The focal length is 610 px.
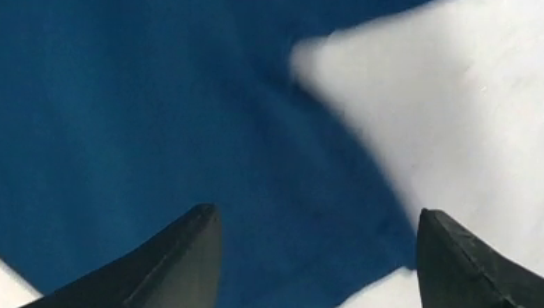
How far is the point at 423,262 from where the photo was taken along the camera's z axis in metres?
0.136

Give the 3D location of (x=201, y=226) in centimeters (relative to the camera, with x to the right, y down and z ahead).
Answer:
(-1.4, 1.5, 12.8)

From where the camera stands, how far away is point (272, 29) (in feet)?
0.675

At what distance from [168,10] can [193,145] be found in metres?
0.053

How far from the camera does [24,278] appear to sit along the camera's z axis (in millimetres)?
280

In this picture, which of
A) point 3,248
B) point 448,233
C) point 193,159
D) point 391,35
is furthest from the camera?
point 3,248

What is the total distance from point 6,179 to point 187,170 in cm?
7.7

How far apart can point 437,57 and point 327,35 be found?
41 mm

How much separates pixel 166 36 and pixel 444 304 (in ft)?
0.447

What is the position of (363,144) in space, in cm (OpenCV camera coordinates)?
(3.5, -0.4, 23.0)

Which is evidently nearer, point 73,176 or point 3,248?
point 73,176

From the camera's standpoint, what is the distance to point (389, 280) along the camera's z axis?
0.853ft

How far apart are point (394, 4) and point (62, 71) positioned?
0.123 metres

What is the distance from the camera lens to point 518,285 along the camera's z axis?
0.090 m

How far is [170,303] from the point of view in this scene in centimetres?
10.3

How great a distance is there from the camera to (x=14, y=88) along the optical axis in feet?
0.776

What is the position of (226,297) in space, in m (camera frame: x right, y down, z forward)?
(-0.019, 0.063, 0.270)

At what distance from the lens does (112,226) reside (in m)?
0.259

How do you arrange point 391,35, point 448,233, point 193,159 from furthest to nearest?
point 193,159 → point 391,35 → point 448,233

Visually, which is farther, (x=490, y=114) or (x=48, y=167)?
(x=48, y=167)

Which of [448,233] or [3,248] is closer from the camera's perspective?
[448,233]

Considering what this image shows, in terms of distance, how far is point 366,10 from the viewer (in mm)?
204

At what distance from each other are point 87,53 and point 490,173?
0.159 meters
